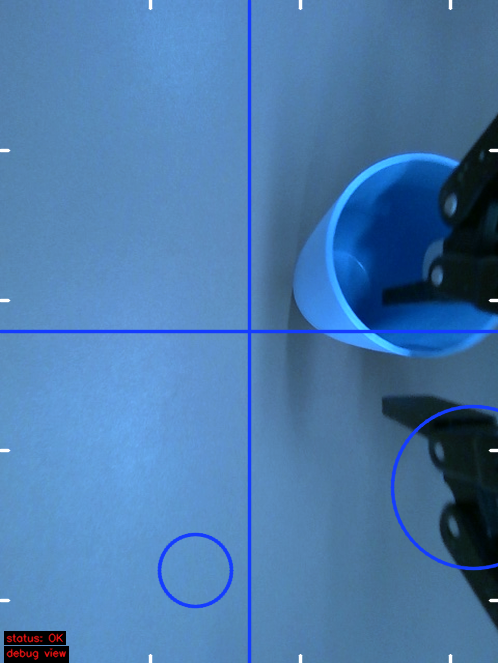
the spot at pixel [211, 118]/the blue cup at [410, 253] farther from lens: spot at pixel [211, 118]
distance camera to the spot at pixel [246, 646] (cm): 24
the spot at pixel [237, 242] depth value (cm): 25
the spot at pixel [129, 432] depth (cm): 23
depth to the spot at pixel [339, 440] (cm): 25
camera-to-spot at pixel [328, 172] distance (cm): 26
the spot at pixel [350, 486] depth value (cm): 25
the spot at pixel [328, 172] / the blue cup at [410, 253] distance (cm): 9
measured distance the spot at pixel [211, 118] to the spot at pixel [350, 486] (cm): 25
